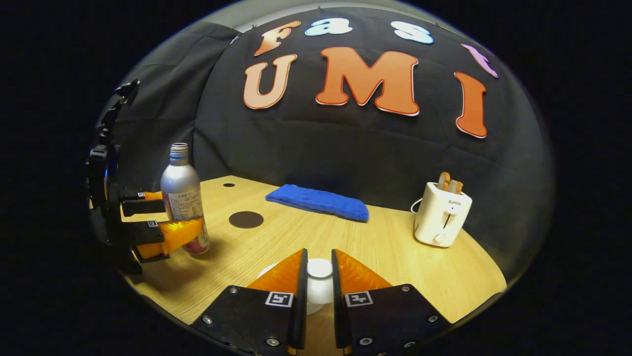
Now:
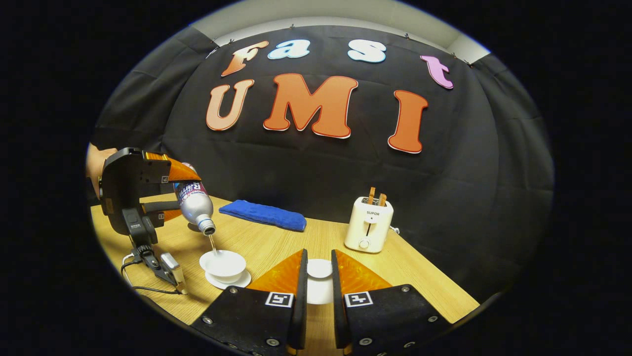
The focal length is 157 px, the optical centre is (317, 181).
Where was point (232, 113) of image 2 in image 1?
[276, 90]
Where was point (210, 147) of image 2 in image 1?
[252, 128]
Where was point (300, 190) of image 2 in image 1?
[363, 174]
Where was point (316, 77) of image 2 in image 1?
[370, 51]
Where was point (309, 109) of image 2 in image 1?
[369, 83]
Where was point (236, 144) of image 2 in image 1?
[282, 122]
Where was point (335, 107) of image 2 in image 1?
[399, 82]
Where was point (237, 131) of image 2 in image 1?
[283, 108]
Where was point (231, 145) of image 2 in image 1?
[277, 123]
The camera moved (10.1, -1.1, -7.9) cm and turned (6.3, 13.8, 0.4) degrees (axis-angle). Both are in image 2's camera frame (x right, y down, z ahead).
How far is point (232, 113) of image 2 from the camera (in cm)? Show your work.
Same point in image 1: (276, 90)
Lens distortion: too large to triangulate
Depth by eye: about 60.8 cm
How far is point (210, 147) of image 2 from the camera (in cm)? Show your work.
Same point in image 1: (252, 128)
Lens distortion: too large to triangulate
Depth by eye: about 66.0 cm
